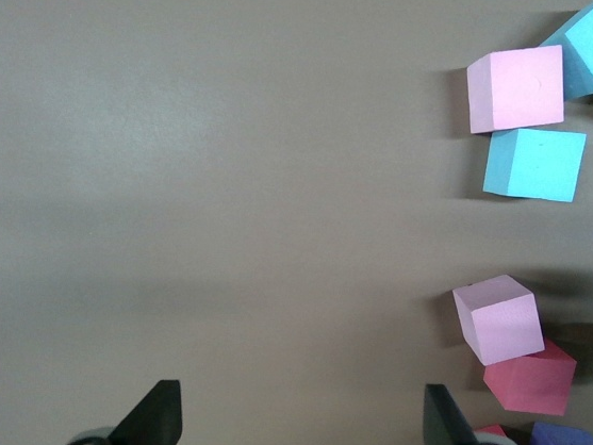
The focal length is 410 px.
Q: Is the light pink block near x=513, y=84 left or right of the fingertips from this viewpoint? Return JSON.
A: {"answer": "right"}
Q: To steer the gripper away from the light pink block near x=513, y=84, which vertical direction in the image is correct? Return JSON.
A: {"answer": "down"}
